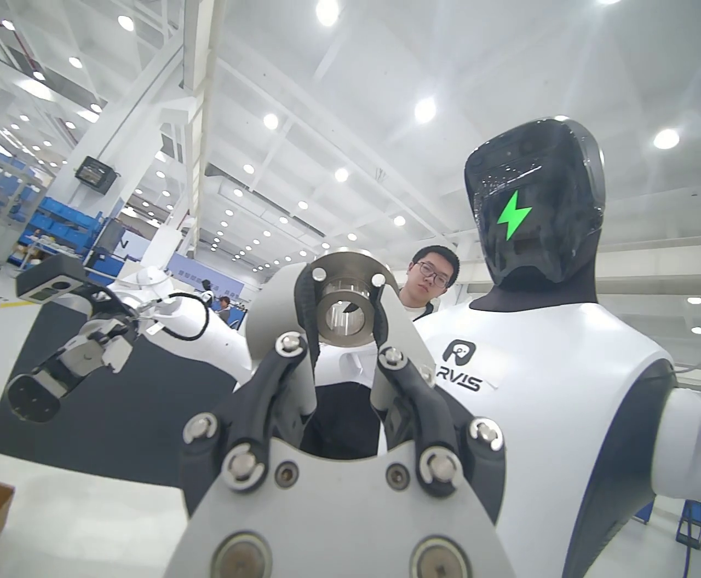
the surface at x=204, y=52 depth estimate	3.64 metres.
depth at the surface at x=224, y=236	7.65 metres.
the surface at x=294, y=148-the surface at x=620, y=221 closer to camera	The surface at x=620, y=221.
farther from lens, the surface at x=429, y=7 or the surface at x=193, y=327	The surface at x=429, y=7.
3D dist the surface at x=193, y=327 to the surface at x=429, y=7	4.15 metres.
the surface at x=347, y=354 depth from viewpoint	0.54 metres.
